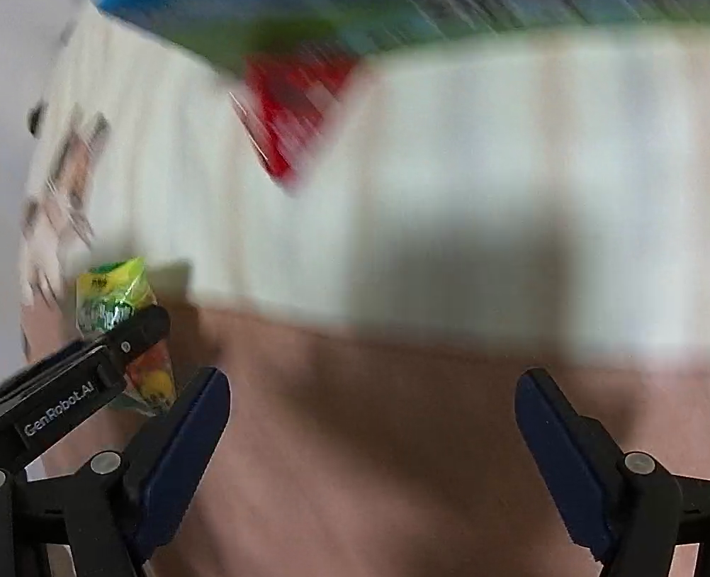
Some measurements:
Determine whether pixel (526, 324) is located at a distance greater than 9.4 cm from the camera. Return a boolean.
True

Pixel (694, 47) vs pixel (309, 212), which is nearer the lens?
Pixel (694, 47), by the look of it.

Depth reading at pixel (403, 463)? Measure in cm.
20.8 cm from the camera.

Check whether pixel (347, 223) lies at a greater depth than pixel (532, 28). Return a boolean.
True

need distance pixel (403, 463) to pixel (96, 288)
Measure in cm.
Estimated: 21.5 cm.

Tell me how far into the scene pixel (96, 288) sits, measured from the camera. Measure in cm.
Roughly 25.1 cm.

